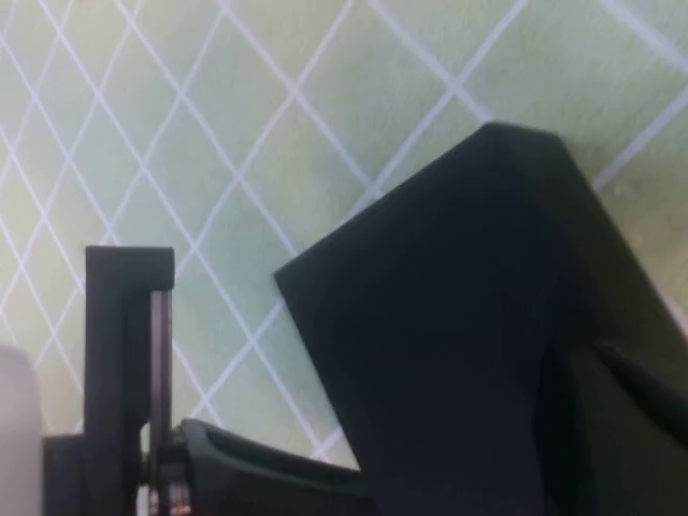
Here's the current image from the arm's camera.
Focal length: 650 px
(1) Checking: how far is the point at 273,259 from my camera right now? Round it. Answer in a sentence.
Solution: The point at 273,259 sits about 24cm away.
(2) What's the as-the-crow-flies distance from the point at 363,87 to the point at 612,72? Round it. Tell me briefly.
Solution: Around 8cm.
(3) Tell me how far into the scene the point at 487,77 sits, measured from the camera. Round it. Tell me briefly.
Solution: 18cm or so.
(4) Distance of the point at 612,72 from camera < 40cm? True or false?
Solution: true
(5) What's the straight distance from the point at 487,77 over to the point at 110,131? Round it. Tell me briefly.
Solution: Looks like 18cm.
